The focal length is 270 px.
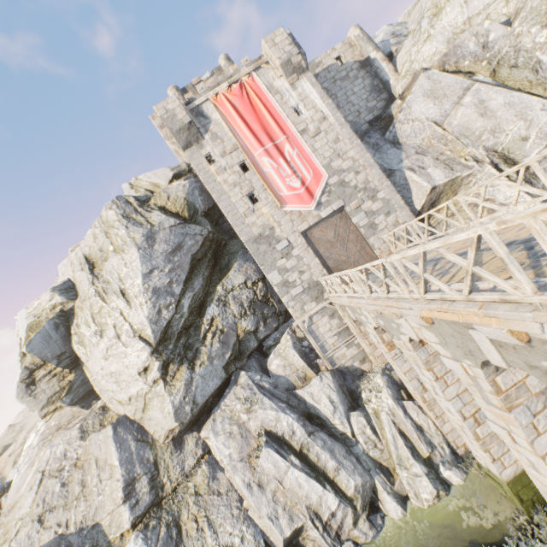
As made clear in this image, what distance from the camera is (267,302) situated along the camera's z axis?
17.0m

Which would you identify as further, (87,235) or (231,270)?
(87,235)

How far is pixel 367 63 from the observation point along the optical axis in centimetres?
1969

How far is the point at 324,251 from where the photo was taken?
1586cm

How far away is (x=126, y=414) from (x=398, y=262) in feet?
57.4

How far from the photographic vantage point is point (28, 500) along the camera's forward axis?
14.8 meters

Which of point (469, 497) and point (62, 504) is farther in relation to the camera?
point (62, 504)

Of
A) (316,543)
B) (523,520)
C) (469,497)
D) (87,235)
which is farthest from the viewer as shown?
(87,235)

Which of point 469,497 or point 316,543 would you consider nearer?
point 469,497

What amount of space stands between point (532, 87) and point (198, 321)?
2198 centimetres

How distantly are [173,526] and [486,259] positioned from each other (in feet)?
53.5

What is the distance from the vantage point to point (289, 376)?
1533 cm

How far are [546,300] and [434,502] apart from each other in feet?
39.3

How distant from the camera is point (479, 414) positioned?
868 centimetres

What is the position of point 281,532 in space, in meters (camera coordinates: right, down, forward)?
(0.33, 10.69, 11.27)

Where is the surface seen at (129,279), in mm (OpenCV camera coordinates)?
(-8215, 317, 15602)

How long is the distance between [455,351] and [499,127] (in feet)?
48.8

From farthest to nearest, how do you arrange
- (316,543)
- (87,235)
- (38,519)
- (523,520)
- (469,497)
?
(87,235)
(38,519)
(316,543)
(469,497)
(523,520)

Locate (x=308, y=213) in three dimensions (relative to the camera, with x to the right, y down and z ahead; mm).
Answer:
(2004, -3489, 15836)

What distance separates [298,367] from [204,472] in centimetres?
695

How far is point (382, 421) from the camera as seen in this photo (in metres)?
12.8

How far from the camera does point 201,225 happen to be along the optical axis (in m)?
17.4

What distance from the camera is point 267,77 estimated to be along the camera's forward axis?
1642 centimetres
